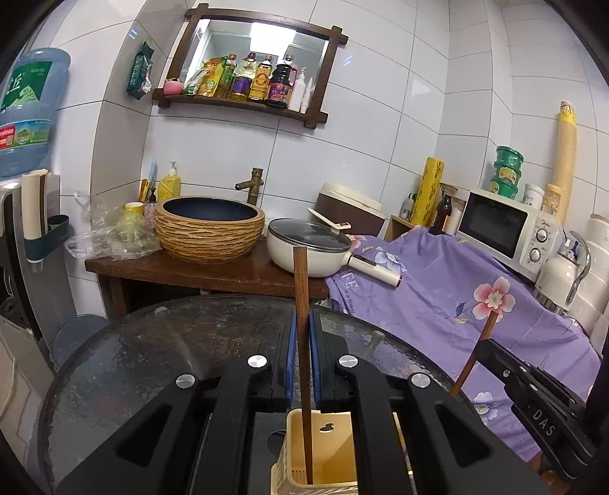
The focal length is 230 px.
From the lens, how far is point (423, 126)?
104.1cm

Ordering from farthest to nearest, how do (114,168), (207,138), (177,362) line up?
(207,138) > (114,168) > (177,362)

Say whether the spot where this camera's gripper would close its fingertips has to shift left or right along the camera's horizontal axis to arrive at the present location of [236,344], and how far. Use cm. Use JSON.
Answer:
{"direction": "left", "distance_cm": 13.1}

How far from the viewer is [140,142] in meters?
0.72

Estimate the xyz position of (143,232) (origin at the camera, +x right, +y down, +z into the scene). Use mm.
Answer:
(-509, -75, 611)

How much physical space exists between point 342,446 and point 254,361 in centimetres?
19.8

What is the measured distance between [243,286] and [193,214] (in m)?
0.41

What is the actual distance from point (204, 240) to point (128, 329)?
1.057ft

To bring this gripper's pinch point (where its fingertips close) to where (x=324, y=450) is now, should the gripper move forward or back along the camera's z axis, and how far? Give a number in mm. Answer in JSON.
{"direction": "forward", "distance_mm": 53}

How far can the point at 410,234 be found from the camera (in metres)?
1.01

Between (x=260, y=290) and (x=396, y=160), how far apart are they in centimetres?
97.0

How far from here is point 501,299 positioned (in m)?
0.55

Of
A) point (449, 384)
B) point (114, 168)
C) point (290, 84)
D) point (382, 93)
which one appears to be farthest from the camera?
point (382, 93)

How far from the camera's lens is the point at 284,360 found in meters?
0.08

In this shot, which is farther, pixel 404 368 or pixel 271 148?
pixel 271 148

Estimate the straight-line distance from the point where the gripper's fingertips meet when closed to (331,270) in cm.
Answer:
60.8

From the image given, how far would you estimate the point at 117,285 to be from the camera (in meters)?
0.56

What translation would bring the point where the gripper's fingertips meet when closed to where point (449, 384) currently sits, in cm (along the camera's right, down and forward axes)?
(32.4, 25.1, 25.6)

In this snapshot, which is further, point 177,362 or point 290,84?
point 290,84

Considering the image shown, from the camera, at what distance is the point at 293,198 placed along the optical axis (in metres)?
1.06

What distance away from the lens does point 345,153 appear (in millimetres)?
1025

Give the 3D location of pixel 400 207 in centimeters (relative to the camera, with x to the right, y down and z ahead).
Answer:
(53.9, -27.1, 121.3)

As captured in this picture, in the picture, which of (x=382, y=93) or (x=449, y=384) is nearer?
(x=449, y=384)

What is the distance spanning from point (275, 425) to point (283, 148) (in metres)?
0.99

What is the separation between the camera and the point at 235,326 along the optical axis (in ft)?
1.53

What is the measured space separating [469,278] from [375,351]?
0.51 metres

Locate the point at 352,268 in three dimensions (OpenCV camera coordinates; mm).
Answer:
(159, 40, 760)
